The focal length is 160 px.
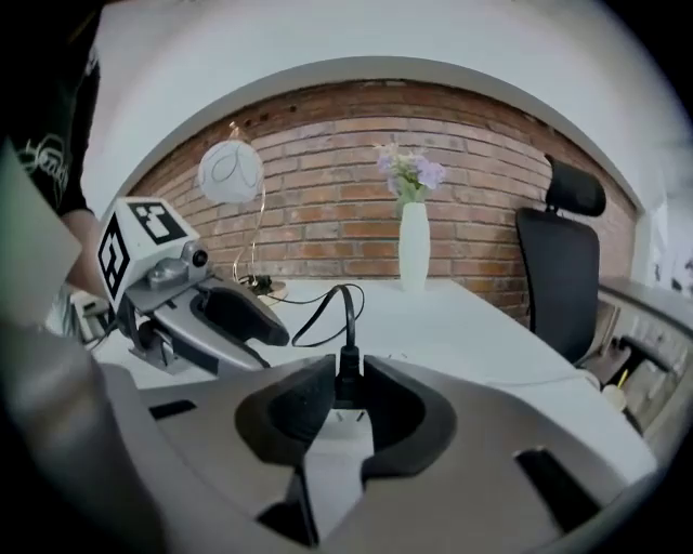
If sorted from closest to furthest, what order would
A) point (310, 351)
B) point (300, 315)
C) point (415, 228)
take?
point (310, 351)
point (300, 315)
point (415, 228)

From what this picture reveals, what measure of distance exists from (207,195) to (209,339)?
30.0cm

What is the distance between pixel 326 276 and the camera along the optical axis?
552 millimetres

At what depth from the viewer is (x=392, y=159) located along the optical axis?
0.979ft

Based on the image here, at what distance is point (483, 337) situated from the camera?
0.194 m

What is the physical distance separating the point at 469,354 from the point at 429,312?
125 millimetres

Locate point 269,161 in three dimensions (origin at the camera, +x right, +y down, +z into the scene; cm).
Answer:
(-28.2, -40.5, 47.6)

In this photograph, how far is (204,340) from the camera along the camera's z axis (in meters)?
0.091

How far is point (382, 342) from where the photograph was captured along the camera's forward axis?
210mm

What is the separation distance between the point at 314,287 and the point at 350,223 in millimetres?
226

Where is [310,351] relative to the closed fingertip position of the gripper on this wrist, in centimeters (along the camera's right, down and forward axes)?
(-4.0, 3.9, 8.2)

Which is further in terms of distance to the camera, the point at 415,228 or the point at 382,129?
the point at 382,129

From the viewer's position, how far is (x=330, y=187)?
1.575 feet

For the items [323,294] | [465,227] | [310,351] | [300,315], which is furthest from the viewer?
[465,227]

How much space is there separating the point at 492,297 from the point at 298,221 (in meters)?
0.752

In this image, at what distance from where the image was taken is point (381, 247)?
0.507 meters

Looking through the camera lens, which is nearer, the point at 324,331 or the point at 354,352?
the point at 354,352

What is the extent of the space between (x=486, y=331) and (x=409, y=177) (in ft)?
1.072

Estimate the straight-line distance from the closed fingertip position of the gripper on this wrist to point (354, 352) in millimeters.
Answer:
11

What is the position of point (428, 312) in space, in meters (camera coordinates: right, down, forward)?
(0.150, 0.068, 0.289)

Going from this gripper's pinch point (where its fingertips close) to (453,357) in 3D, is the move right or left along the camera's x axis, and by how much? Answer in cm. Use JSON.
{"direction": "right", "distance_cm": 13.4}

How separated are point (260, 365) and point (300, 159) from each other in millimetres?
589

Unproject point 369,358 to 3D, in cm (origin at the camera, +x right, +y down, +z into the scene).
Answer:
(1.4, 5.5, 10.1)

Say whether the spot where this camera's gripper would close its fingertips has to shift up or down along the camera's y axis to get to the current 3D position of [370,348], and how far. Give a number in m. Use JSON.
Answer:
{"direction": "down", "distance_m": 0.039}

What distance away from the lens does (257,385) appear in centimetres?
5.7

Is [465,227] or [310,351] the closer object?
[310,351]

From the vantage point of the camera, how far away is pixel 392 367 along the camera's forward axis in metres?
0.085
